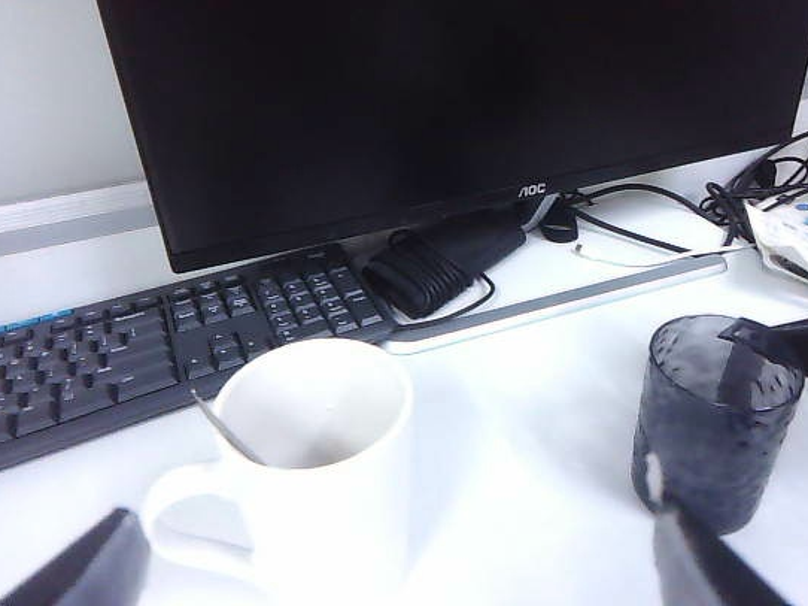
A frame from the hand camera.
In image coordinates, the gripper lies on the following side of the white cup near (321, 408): right.
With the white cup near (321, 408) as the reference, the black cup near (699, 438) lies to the right in the picture.
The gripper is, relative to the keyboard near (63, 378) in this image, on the right.
